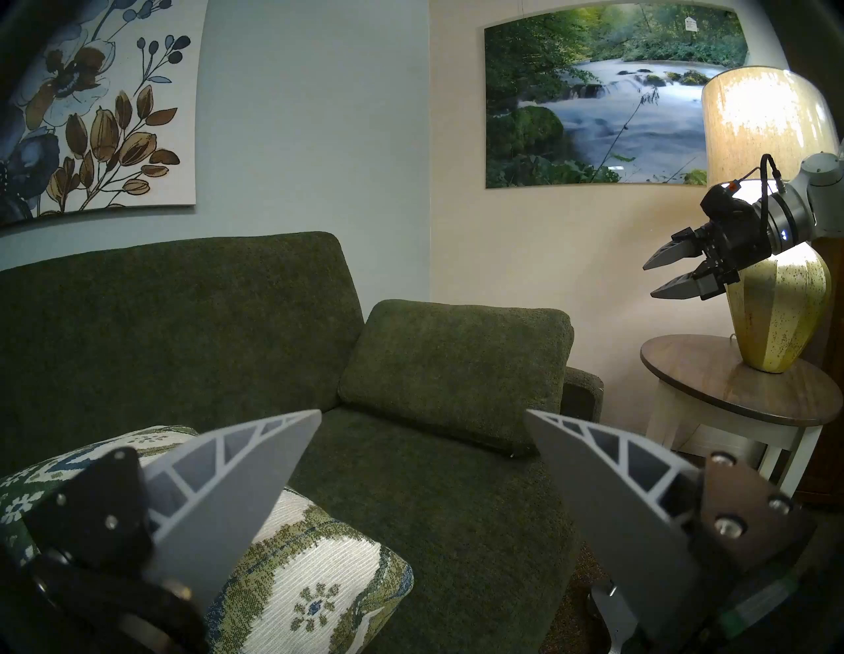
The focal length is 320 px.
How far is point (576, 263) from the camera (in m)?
1.391
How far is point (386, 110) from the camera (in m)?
1.358
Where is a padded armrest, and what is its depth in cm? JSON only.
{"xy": [581, 402], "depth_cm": 62.1}
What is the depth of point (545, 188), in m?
1.385
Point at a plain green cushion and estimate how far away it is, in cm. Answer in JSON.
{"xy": [461, 371], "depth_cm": 59.4}
